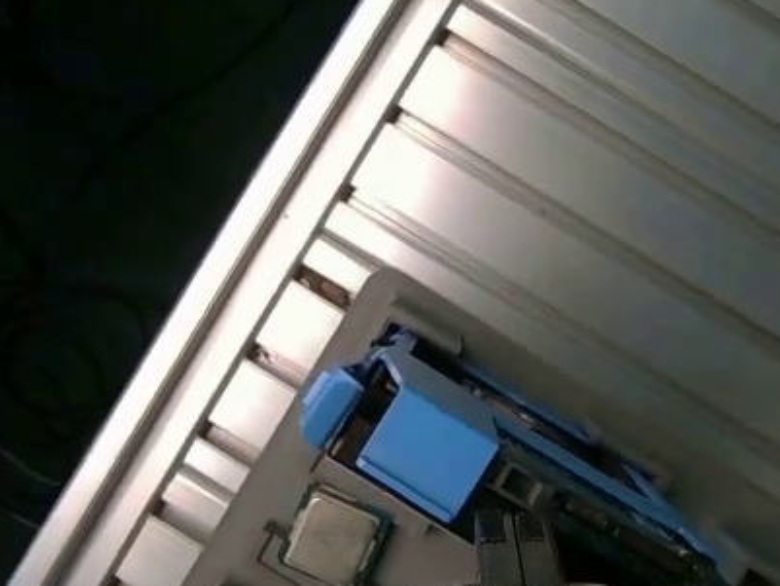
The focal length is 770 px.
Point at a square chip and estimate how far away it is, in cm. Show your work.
Pixel: (331, 534)
Endpoints: (296, 522), (373, 559)
Apparent size = √((373 - 296)² + (559 - 522)²) = 85 px
Real size ≈ 3.5 cm
Distance = focal length × real size / apparent size = 770 × 3.5 / 85 = 31.7 cm
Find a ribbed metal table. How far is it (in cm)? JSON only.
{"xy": [777, 67], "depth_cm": 33.5}
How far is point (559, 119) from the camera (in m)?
0.335
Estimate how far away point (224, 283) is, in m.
0.333
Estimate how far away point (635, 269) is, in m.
0.335
